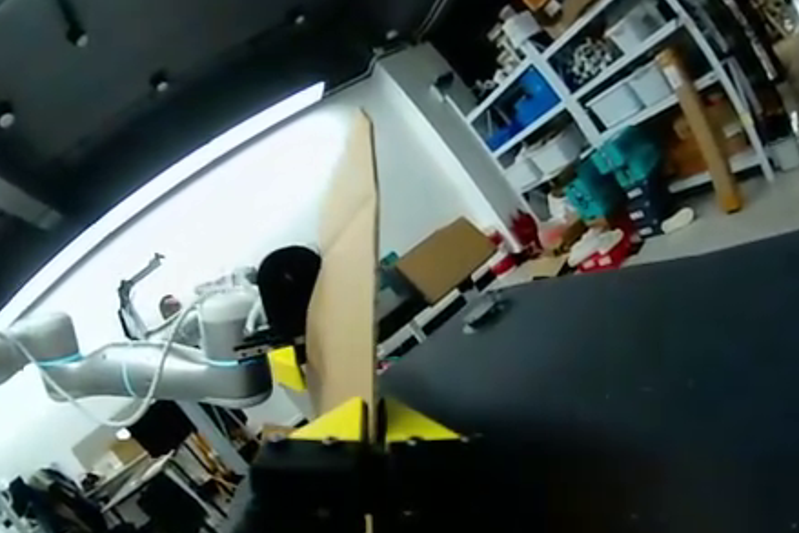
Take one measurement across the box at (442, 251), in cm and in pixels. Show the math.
Actual span ≈ 21.0 cm
Opposite edges: (430, 236), (464, 279)
Apparent span = √((464 − 430)² + (279 − 236)²) = 55 px
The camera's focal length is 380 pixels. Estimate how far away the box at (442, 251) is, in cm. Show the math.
Distance from the camera = focal length × actual span ÷ apparent span = 380 × 21.0 ÷ 55 = 145.1 cm
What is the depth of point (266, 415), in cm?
290.9
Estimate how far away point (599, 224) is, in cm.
238.2
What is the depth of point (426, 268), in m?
1.387
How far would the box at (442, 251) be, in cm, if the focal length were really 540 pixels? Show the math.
Distance from the camera = focal length × actual span ÷ apparent span = 540 × 21.0 ÷ 55 = 206.2 cm
